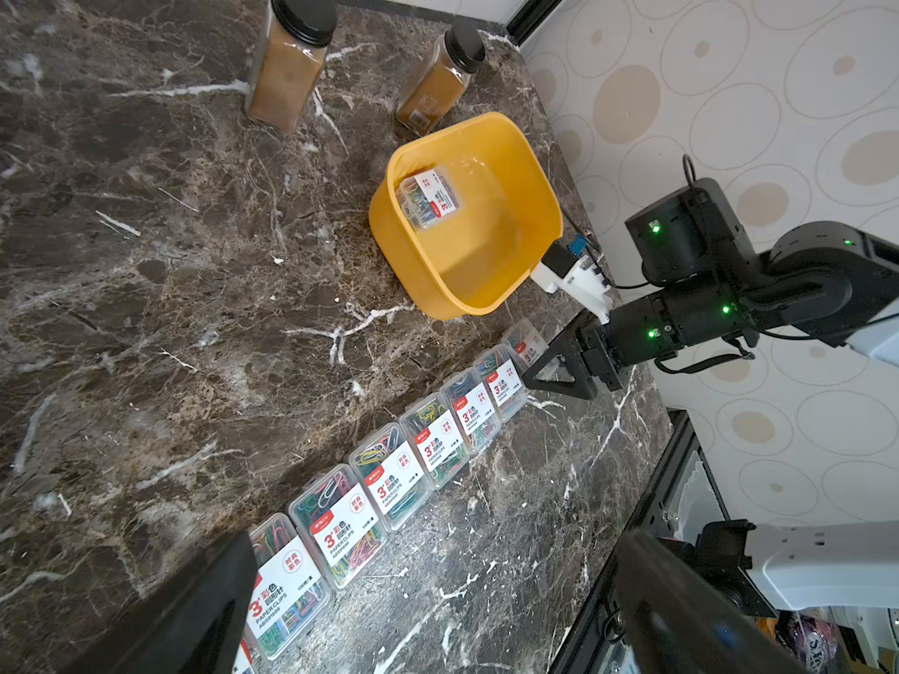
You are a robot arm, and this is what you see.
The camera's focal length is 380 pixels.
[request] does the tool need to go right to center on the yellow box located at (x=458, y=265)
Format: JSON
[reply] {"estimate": true}
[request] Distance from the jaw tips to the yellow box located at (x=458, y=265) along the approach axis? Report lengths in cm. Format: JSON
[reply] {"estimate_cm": 36.1}
